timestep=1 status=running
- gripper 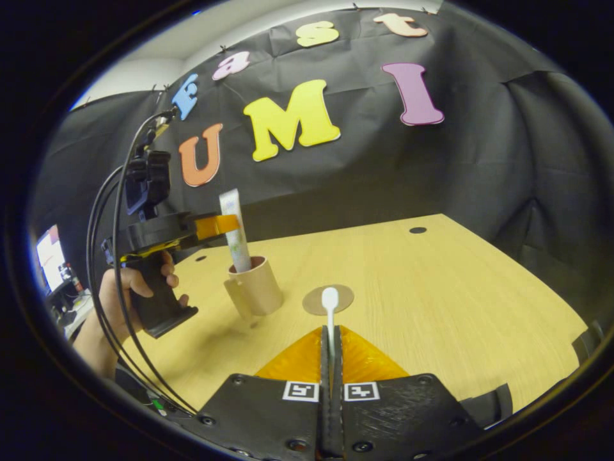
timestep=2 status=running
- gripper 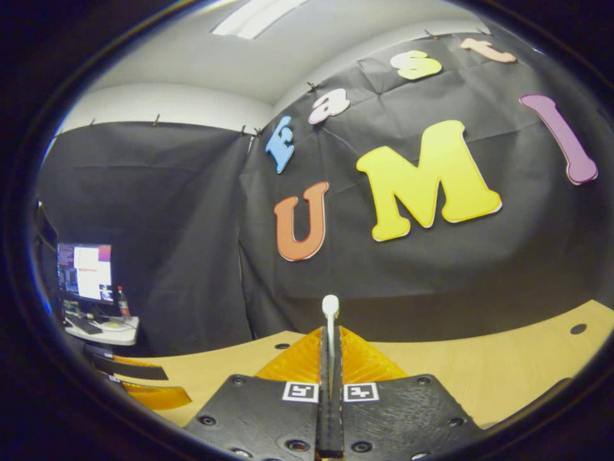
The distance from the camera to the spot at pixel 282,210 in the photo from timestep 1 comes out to 79.9cm.
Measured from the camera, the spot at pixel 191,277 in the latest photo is 99.5cm away.
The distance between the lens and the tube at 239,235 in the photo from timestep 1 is 31.3cm.
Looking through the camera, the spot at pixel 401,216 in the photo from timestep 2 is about 50.3cm away.
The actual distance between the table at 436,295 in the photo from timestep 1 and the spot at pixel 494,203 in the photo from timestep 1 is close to 57.0cm.
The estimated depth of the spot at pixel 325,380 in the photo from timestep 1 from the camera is 7.4cm.
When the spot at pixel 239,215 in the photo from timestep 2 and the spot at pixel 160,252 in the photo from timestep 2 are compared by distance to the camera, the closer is the spot at pixel 160,252 in the photo from timestep 2.
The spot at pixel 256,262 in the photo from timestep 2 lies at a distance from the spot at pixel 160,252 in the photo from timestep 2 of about 56.8cm.
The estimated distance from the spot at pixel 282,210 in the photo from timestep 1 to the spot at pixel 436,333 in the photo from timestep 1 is 70.0cm.
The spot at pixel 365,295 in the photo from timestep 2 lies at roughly 55.1cm from the camera.
